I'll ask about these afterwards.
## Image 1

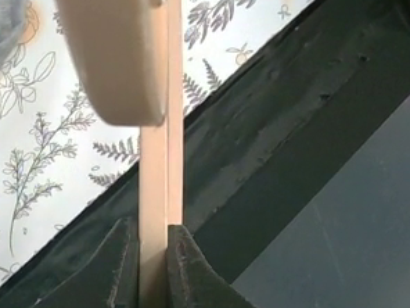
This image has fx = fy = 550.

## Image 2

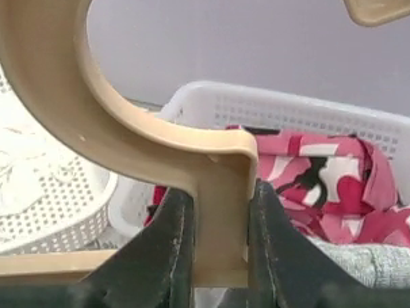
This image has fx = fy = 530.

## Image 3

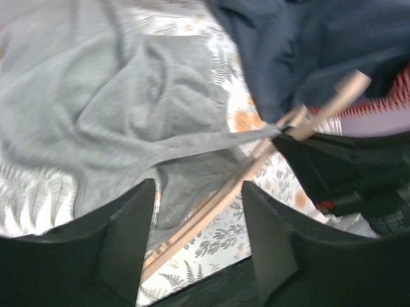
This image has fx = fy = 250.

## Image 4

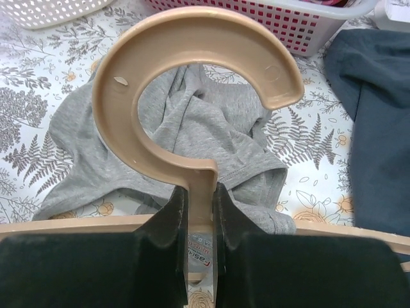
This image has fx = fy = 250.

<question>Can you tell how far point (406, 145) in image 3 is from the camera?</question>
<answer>Along the camera's viewing axis, point (406, 145) in image 3 is 0.214 meters out.</answer>
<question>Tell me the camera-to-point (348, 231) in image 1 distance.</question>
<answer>The estimated depth of point (348, 231) in image 1 from the camera is 0.472 meters.</answer>
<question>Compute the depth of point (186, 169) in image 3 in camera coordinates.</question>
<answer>Relative to the camera, point (186, 169) in image 3 sits at a depth of 0.384 meters.</answer>
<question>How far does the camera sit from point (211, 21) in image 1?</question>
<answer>Point (211, 21) in image 1 is at a depth of 0.371 meters.</answer>
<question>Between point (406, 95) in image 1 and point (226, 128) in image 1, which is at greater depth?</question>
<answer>When point (406, 95) in image 1 and point (226, 128) in image 1 are compared by camera distance, the farther is point (406, 95) in image 1.</answer>
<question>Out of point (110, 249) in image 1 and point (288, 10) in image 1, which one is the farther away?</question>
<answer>Between point (110, 249) in image 1 and point (288, 10) in image 1, the greater distance from the camera belongs to point (288, 10) in image 1.</answer>
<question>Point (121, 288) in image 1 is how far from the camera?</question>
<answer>The camera sees point (121, 288) in image 1 at a depth of 0.096 meters.</answer>
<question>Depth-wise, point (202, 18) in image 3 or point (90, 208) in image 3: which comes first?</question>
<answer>Comparing point (202, 18) in image 3 with point (90, 208) in image 3, the nearer to the camera is point (90, 208) in image 3.</answer>
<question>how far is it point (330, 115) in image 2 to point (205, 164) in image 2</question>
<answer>Measured point to point, point (330, 115) in image 2 and point (205, 164) in image 2 are 0.594 meters apart.</answer>
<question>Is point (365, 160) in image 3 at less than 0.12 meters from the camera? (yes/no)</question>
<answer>No</answer>
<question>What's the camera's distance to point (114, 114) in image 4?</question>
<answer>The estimated depth of point (114, 114) in image 4 from the camera is 0.093 meters.</answer>
